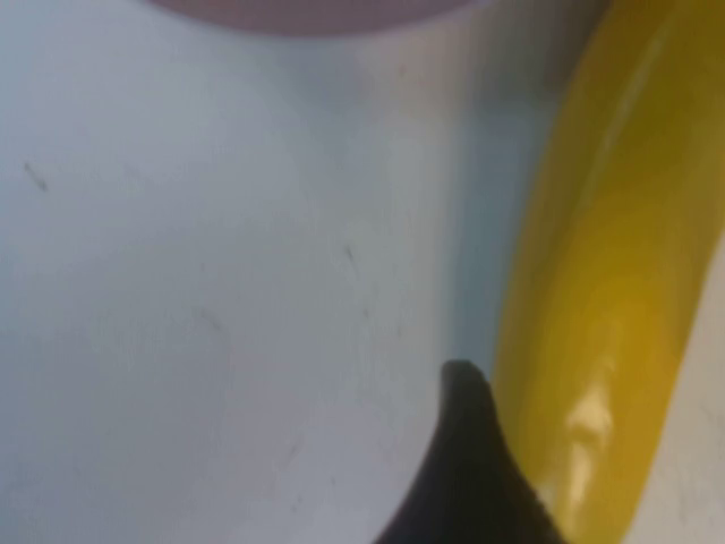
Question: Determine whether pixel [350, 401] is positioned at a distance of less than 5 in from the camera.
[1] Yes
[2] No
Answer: 2

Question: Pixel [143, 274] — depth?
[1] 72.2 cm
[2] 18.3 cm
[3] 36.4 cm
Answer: 2

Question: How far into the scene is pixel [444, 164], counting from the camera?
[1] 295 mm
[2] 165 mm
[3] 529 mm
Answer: 2

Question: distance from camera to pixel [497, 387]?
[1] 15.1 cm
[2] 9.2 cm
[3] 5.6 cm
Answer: 1

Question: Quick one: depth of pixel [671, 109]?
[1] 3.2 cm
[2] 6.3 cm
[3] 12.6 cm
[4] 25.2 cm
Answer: 3

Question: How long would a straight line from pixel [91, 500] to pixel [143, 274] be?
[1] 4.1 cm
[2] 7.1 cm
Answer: 2

